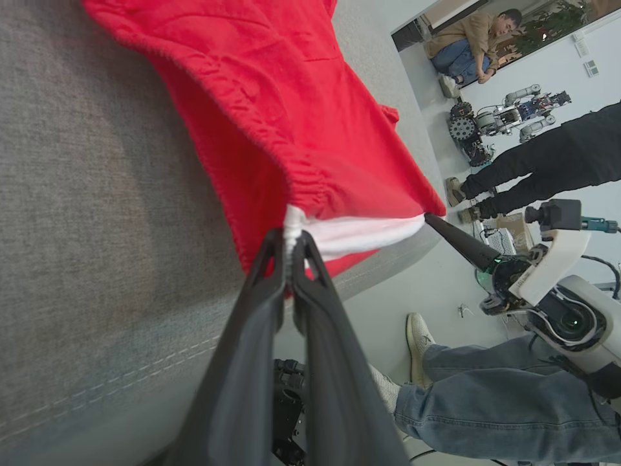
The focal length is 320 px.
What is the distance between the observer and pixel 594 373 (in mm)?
295

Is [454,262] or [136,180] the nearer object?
[136,180]

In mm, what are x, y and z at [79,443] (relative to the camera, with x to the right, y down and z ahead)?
(-82, 76, 103)

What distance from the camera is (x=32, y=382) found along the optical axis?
0.09 m

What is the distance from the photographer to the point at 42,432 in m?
0.09

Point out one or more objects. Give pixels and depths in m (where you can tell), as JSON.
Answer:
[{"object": "round black joint", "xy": [567, 320], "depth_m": 0.296}, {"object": "black boxy block", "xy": [557, 213], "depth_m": 0.299}, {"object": "curved white shell", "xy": [554, 259], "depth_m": 0.278}, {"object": "dark band", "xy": [612, 382]}, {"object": "teal plug", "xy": [599, 224]}]

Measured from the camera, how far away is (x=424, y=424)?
0.71 metres

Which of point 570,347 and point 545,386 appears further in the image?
point 545,386

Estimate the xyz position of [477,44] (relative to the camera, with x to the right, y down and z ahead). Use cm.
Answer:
(151.4, -171.3, 291.0)

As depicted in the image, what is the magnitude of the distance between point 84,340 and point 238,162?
0.305ft

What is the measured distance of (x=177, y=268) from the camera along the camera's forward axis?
13.6 centimetres

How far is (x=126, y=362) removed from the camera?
11.8 cm

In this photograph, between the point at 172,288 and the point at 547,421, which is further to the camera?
the point at 547,421

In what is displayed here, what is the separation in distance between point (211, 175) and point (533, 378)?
794 millimetres

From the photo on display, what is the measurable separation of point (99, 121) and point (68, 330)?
7.8 centimetres

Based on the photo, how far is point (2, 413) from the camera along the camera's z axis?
8.6cm

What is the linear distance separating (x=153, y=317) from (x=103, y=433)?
1.78 inches

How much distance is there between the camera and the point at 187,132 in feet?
0.47
